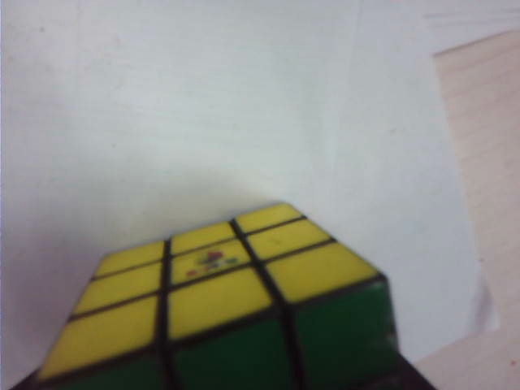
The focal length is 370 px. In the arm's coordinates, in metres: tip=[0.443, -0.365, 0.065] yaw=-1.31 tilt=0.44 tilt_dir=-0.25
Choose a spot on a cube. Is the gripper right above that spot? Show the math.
Cube: pixel (253, 301)
Going straight down, the gripper lands at: (222, 308)
Offset right in the image: about 0.001 m
Offset up in the image: about 0.023 m
Image right, in the arm's axes = (cos(yaw), sin(yaw)) = (cos(-1.31), sin(-1.31)) = (0.258, -0.966)
Image up, in the arm's axes = (-sin(yaw), cos(yaw)) = (0.966, 0.258)
Move = offset right * image right + offset up * image up = 0.001 * (0.258, -0.966) + 0.023 * (0.966, 0.258) = (0.022, 0.005) m
New position = tip + move = (0.443, -0.365) + (0.022, 0.005) = (0.465, -0.360) m
Distance to move = sqrt(0.022^2 + 0.005^2) = 0.023 m
Lined up (within 0.02 m)? 0.023 >= 0.02, so no
